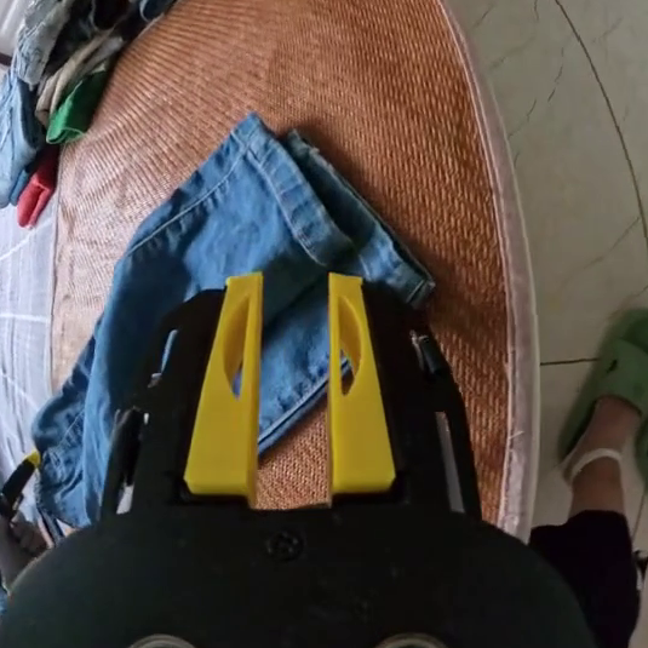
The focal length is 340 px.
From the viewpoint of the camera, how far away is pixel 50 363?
530 millimetres

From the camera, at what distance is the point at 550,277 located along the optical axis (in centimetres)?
57.8

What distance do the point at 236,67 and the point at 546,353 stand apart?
690mm

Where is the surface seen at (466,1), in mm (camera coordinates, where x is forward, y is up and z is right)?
(570, 804, 381)

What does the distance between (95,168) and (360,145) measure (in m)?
0.460

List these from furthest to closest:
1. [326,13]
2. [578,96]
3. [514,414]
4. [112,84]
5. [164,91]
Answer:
1. [578,96]
2. [112,84]
3. [164,91]
4. [326,13]
5. [514,414]

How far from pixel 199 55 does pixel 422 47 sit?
0.862ft

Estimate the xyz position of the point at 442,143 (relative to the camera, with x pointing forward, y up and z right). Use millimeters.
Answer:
(177, 106, 72)

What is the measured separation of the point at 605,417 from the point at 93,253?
861 millimetres

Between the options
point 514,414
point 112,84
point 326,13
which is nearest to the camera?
point 514,414

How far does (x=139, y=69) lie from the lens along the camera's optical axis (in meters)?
0.361

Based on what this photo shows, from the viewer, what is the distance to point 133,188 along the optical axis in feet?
1.159

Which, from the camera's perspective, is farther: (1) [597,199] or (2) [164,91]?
(1) [597,199]

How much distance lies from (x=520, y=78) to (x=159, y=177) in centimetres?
76.4

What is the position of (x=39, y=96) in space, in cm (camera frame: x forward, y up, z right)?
(42.3, 43.2, -56.6)

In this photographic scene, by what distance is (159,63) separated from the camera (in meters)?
0.333

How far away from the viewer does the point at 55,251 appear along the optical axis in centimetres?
51.6

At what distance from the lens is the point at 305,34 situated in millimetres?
220

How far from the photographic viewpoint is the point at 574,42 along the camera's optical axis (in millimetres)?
469

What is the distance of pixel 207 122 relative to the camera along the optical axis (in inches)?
11.08

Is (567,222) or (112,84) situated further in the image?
(567,222)

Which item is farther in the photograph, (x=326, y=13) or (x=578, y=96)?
(x=578, y=96)

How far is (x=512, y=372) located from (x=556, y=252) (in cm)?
56.1
